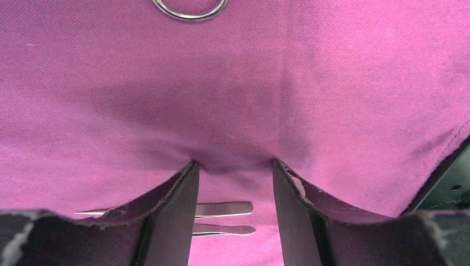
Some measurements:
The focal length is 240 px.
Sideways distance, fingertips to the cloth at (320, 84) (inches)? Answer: 1.6 right
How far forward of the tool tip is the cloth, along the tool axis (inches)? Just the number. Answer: 0.3
